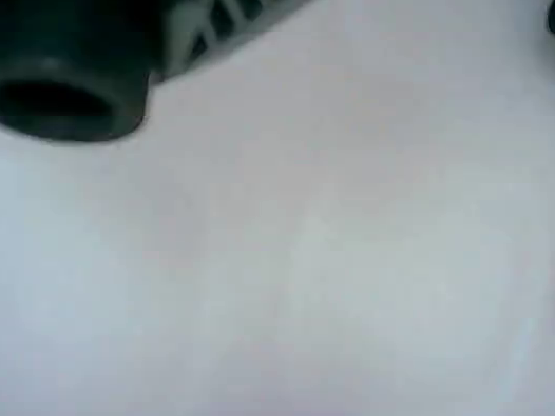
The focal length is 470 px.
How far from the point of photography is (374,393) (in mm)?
177

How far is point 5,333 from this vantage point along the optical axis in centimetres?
19.7

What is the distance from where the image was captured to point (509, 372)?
6.83 inches

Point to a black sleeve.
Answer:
(56, 80)

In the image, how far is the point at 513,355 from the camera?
0.175m

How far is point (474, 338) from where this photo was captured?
17.8 cm

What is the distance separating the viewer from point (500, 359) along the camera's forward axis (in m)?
0.175
